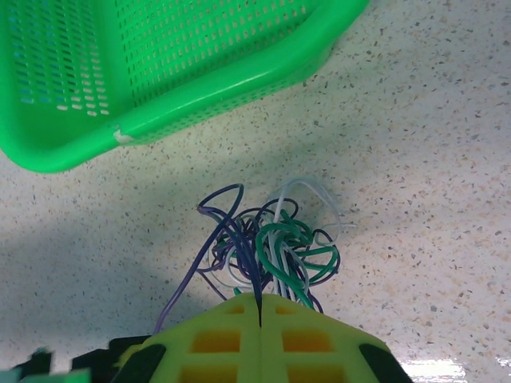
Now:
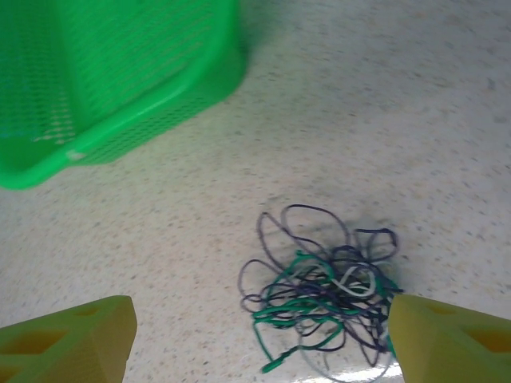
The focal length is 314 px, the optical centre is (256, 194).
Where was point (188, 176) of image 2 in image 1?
[246, 170]
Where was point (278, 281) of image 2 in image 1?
moved
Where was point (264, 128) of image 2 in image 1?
[352, 121]
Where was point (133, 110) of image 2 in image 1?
[212, 85]
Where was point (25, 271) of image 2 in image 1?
[38, 256]
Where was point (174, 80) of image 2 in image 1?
[277, 49]
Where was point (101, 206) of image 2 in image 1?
[133, 193]
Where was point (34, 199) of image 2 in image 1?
[53, 176]
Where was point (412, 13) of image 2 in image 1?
out of view
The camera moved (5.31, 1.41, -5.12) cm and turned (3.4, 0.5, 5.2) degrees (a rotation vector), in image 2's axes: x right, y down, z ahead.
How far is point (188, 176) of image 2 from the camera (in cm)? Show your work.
Match in image 1: (246, 170)
Lens distortion: small
Without the rotation = (246, 170) rotated by (-3.4, -0.5, -5.2) degrees = (242, 190)
Shift in x = 242 - 188 = 54 px
Pixels from centre = 242 - 256 = -14 px
Depth = (focal length * move right - pixels from centre * move ahead) / shift = (314 * 5.31 - (-14) * (-5.12)) / 54 = (1667.34 - 71.68) / 54 = 1595.66 / 54 = 29.5 cm
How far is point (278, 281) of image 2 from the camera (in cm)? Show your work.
Match in image 1: it moved, so can't triangulate
Depth by eye ≈ 24.7 cm
